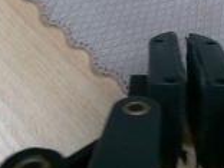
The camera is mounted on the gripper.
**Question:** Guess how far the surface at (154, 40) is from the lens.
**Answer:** Around 0.097 m.

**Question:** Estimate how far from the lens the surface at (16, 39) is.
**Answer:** Maybe 0.123 m.

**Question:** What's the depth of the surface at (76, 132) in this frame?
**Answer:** About 0.112 m from the camera.

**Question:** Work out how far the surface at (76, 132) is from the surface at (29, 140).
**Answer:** Somewhere around 0.016 m.

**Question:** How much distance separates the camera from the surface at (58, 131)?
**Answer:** Depth: 0.112 m.

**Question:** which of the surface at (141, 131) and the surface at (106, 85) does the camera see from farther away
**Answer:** The more distant is the surface at (106, 85).

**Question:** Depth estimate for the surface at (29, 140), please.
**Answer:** The depth is 0.112 m.

